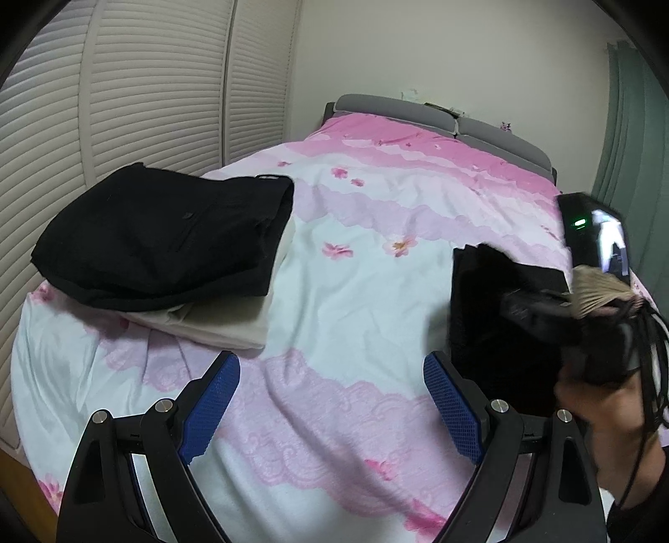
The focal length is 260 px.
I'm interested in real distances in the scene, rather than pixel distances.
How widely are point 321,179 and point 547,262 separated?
0.525 metres

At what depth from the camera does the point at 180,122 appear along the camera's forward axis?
0.890 metres

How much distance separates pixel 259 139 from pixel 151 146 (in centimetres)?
99.6

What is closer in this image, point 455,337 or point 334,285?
point 455,337

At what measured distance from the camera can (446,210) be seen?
0.489 meters

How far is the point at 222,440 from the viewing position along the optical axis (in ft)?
0.478

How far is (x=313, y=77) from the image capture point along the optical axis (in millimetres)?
1649

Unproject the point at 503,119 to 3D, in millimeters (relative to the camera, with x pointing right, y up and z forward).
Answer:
(1418, 1354, 1427)

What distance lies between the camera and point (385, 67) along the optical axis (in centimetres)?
148.4

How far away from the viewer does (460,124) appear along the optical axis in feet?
4.778

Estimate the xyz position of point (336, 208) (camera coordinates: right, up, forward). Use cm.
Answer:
(1.0, 13.8, 46.1)

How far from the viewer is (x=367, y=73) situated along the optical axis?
5.076ft

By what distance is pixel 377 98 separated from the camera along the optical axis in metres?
1.507

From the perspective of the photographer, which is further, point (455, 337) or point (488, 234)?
point (488, 234)

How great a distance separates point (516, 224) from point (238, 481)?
696mm

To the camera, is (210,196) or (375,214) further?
(375,214)

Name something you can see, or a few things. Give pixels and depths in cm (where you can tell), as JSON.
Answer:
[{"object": "pink flowered cover", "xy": [356, 293], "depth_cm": 30.1}, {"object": "folded black garment", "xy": [167, 238], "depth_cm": 21.5}, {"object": "grey headboard", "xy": [418, 109], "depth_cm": 145.2}, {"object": "green curtain", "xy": [627, 125]}]

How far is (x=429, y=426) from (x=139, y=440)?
0.682 feet
